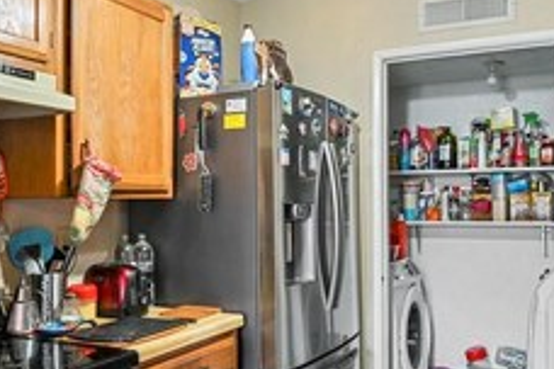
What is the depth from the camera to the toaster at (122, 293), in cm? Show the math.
Edges: (87, 282), (149, 282)
Physical size across the line of sight: about 22.4 cm
Size in the image = 149 - 87 = 62 px
Focal length: about 660 px
Distance = focal length * physical size / size in the image = 660 * 22.4 / 62 = 238.5 cm
